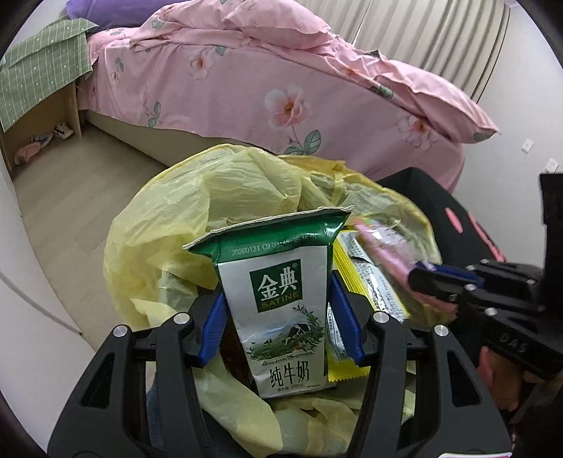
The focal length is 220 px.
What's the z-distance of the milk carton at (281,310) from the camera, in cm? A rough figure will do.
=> 10 cm.
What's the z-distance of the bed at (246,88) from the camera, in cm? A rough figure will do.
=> 48 cm.
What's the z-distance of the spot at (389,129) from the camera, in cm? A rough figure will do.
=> 41 cm.
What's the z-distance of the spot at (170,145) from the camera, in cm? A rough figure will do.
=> 71 cm.
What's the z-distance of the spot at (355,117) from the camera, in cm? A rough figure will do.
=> 43 cm.
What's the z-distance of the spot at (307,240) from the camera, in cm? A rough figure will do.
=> 10 cm.
